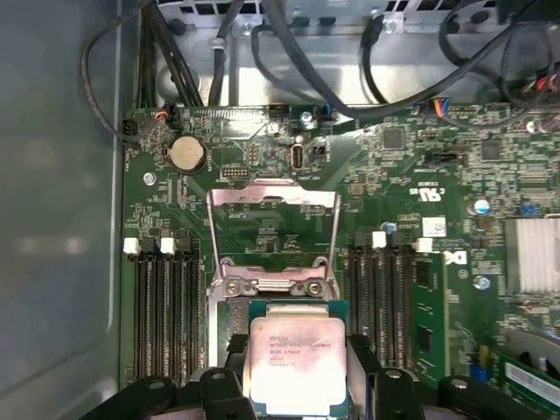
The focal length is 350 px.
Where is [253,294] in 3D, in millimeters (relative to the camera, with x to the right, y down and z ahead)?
(-14, 45, 195)

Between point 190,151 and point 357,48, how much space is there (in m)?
0.127

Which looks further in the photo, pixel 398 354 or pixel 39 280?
pixel 398 354

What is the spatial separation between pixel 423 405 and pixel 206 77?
21.5cm

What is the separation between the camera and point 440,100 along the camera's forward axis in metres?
0.189

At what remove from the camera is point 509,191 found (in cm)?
20.4

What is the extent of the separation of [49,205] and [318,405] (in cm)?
14.6

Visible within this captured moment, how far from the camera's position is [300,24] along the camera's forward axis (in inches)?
8.86

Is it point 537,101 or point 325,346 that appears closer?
point 325,346

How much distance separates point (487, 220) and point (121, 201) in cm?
21.6

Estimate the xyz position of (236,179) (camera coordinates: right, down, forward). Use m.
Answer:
(-0.025, -0.020, 0.207)

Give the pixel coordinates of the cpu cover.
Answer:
(273, 195)

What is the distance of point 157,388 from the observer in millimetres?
105

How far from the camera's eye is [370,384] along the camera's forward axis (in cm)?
11.1

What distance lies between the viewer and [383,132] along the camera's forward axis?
208 millimetres

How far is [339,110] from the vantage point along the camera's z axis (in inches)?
7.44

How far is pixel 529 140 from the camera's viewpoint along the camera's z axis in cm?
20.6

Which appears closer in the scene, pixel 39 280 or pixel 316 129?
pixel 39 280
